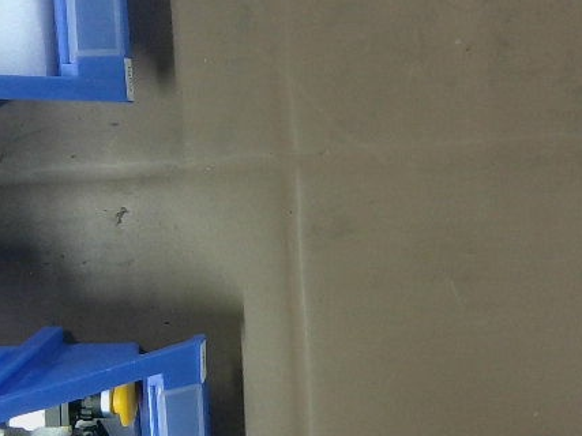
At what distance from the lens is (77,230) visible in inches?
17.33

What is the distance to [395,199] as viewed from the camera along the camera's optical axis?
0.442 metres

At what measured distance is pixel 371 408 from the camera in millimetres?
459

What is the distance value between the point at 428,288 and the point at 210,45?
22.7cm

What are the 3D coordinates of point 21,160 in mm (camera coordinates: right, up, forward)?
(-186, 40, 434)

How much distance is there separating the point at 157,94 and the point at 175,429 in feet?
0.725

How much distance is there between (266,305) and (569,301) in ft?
0.712

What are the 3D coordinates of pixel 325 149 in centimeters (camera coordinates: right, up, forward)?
(2.4, 4.8, 43.8)

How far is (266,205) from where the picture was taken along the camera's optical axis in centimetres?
44.1

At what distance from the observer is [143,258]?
0.443 meters

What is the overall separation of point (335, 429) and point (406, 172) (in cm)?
19.5

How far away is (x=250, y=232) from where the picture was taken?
443mm

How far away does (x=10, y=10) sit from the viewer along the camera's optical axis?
41.2 centimetres

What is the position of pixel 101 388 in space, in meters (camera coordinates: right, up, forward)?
(-0.106, -0.096, 0.350)

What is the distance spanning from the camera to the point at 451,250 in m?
0.447

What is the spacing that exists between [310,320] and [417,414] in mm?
107

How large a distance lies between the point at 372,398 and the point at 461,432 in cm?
7.1

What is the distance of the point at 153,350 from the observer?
0.451m
